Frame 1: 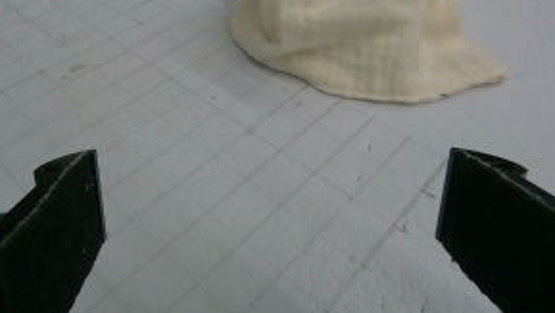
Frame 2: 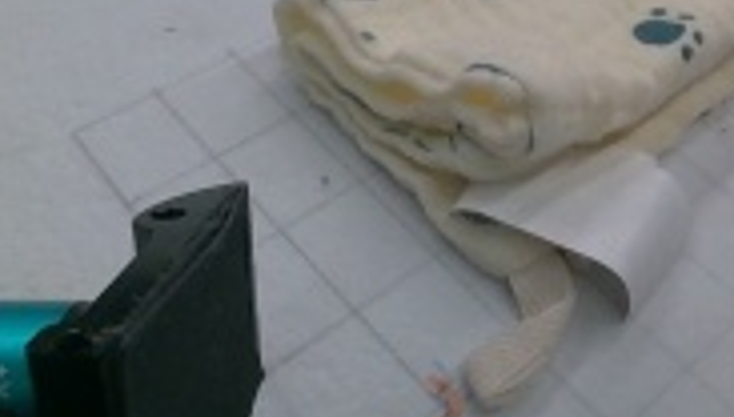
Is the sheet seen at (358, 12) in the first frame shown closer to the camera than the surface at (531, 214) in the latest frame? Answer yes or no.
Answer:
no
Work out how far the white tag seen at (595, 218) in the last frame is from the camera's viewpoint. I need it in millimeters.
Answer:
159 mm
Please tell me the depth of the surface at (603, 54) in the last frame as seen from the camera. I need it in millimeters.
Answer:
172 mm
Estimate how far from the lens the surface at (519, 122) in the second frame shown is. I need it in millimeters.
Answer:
150 mm
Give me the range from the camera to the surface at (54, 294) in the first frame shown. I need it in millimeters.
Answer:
72 mm
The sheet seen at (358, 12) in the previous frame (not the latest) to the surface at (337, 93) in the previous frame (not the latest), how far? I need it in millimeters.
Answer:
41 mm
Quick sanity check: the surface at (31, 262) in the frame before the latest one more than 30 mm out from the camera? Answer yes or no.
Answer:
yes
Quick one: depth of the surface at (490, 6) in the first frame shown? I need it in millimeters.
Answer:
297 mm
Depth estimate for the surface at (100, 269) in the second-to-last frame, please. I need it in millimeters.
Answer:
147 mm
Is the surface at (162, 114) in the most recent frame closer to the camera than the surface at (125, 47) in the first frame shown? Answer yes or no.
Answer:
yes
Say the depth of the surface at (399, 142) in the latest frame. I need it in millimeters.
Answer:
174 mm
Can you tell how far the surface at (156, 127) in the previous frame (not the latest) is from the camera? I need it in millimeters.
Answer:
198 mm
